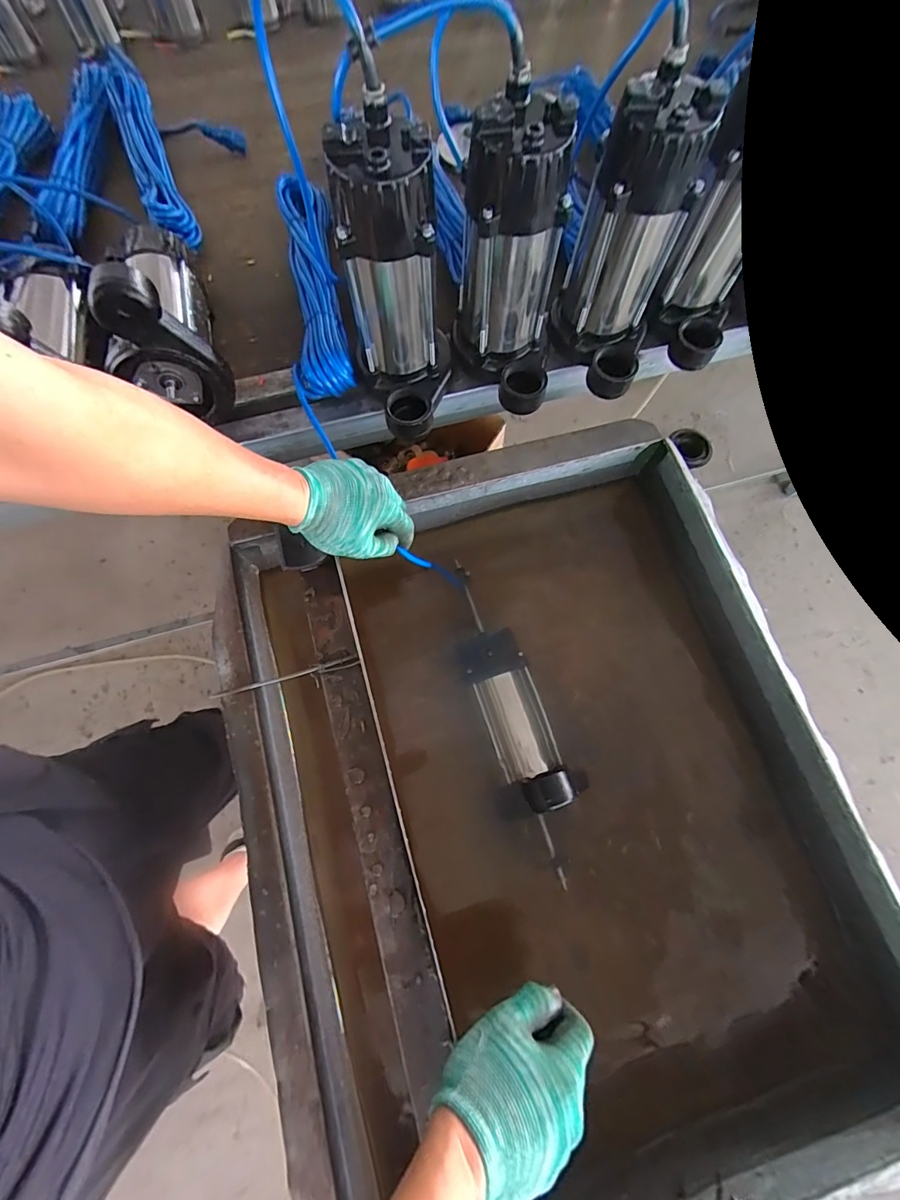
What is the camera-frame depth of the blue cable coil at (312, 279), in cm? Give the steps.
Edges: (293, 174), (330, 398)
True size parallel to the image plane ≈ 29.4 cm
Size in pixels = √((330 - 293)² + (398 - 174)²) = 227 px
Focal length ≈ 450 px
Depth = focal length × true size / size in pixels = 450 × 29.4 / 227 = 58.3 cm
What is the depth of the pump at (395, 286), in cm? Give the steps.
Edges: (368, 90), (401, 442)
True size parallel to the image plane ≈ 36.4 cm
Size in pixels = √((401 - 368)² + (442 - 90)²) = 354 px
Depth = focal length × true size / size in pixels = 450 × 36.4 / 354 = 46.3 cm
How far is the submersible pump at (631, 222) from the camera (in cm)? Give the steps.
Edges: (695, 75), (591, 391)
True size parallel to the image plane ≈ 35.7 cm
Size in pixels = √((695 - 591)² + (391 - 75)²) = 333 px
Depth = focal length × true size / size in pixels = 450 × 35.7 / 333 = 48.2 cm
